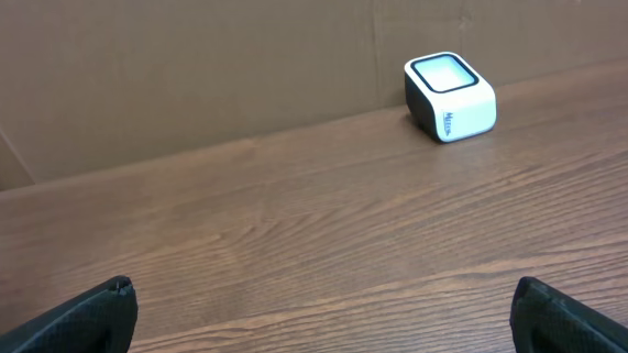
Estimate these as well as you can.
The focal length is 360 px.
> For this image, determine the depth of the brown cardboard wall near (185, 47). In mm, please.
Around 562 mm.
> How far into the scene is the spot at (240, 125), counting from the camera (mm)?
The spot at (240, 125) sits about 636 mm away.
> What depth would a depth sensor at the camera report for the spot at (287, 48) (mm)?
It's about 573 mm away.
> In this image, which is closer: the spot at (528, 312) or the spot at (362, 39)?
The spot at (528, 312) sits closer.
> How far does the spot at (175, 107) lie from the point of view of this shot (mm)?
Maybe 613 mm.
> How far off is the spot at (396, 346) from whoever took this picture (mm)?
Close to 255 mm.
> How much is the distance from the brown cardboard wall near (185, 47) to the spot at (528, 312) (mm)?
approx 593 mm
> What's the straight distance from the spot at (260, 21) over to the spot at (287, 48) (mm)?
I get 59 mm.
